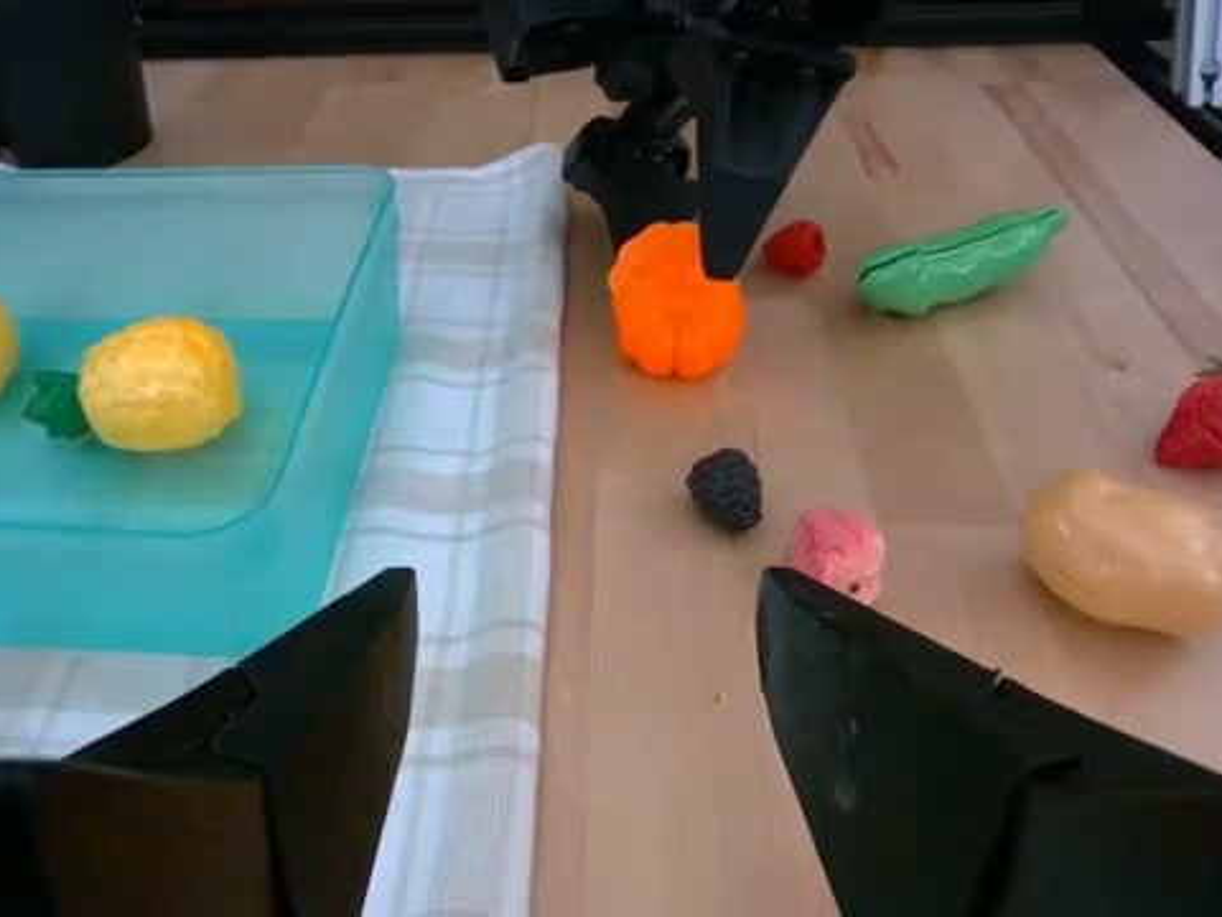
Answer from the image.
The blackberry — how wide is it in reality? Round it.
Around 2 cm.
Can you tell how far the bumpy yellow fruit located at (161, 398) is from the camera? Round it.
Around 27 cm.
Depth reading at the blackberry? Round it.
Around 26 cm.
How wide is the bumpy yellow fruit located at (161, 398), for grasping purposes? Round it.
Around 5 cm.
